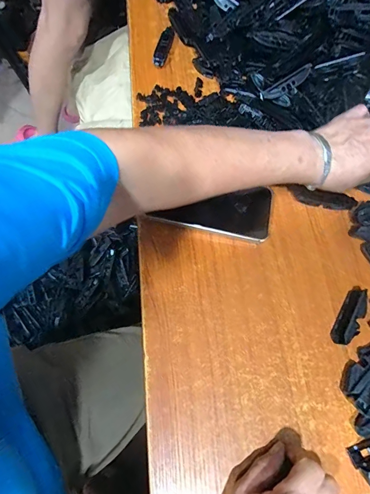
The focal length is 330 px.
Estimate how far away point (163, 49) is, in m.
0.514
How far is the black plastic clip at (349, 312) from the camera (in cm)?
38.2
